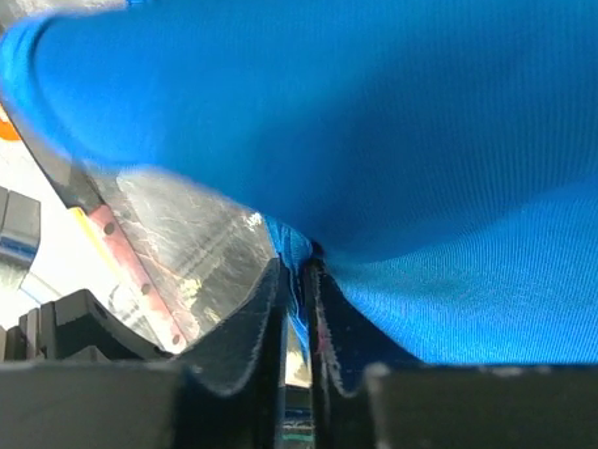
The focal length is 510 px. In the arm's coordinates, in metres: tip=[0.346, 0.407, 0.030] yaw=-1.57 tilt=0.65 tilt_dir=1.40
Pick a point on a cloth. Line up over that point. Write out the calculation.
Cloth: pixel (456, 83)
Where the gripper would land: (323, 239)
Error right in the picture ≈ 0.034 m
Error up in the picture ≈ 0.074 m
Picture right, in the arm's axes = (cos(yaw), sin(yaw)) = (cos(-1.57), sin(-1.57)) = (0.001, -1.000)
Picture up, in the arm's axes = (-sin(yaw), cos(yaw)) = (1.000, 0.001)
Move = error right · picture right + error up · picture up = 0.034 · (0.001, -1.000) + 0.074 · (1.000, 0.001) = (0.074, -0.034) m
Target = tip + move = (0.346, 0.407) + (0.074, -0.034) = (0.420, 0.373) m
Length of the move = √(0.074² + (-0.034)²) = 0.081 m
Lined up already (within 0.02 m)? 0.081 ≥ 0.02, so no
